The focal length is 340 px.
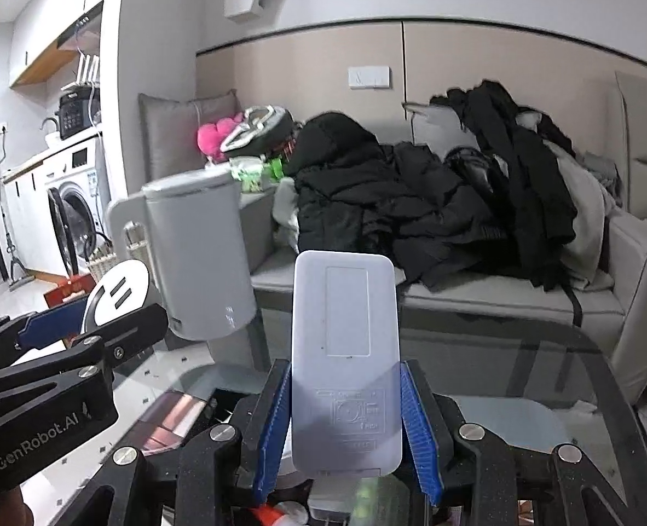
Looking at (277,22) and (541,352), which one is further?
(277,22)

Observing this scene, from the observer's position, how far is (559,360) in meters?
0.346

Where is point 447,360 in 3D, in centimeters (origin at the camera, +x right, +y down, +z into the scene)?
(16.0, 12.6, 40.1)

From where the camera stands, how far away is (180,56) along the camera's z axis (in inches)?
51.20

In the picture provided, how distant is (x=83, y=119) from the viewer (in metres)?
1.253

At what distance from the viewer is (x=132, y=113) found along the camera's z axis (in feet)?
3.700

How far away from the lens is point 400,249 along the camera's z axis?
2.685 ft

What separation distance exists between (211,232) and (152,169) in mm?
1068

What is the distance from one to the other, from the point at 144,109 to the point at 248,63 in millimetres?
529

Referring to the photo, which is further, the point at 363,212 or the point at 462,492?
the point at 363,212

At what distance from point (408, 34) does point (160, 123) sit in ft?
3.478

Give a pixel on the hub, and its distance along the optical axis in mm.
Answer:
(117, 296), 160 mm

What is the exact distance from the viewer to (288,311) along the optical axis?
1.720ft

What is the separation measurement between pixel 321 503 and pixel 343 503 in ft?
0.052

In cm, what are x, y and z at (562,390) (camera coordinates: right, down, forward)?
(27.8, 14.5, 29.7)

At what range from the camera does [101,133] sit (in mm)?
1136

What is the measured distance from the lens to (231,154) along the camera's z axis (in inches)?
46.26
